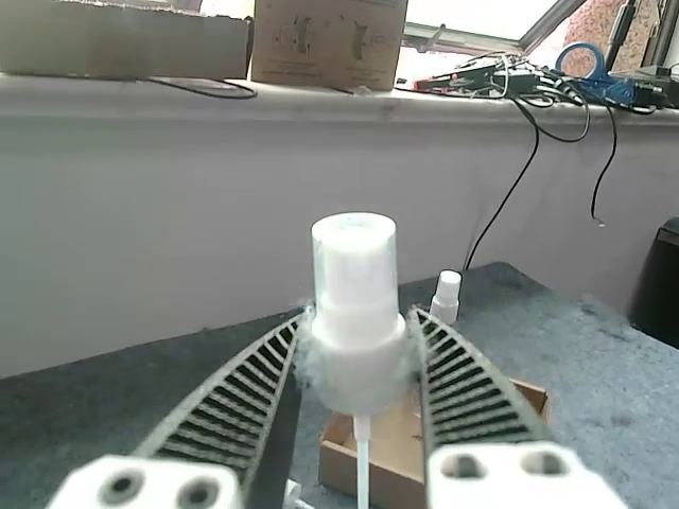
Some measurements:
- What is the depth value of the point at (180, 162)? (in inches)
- 18.4 inches.
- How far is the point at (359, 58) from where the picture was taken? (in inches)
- 22.1 inches.
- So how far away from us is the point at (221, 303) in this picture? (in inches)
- 21.8 inches.
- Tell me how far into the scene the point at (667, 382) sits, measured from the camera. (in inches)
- 21.4 inches.
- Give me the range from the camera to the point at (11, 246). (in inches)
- 16.2 inches.
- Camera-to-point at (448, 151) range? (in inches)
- 26.2 inches.
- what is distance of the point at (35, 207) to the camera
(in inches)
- 16.2 inches.
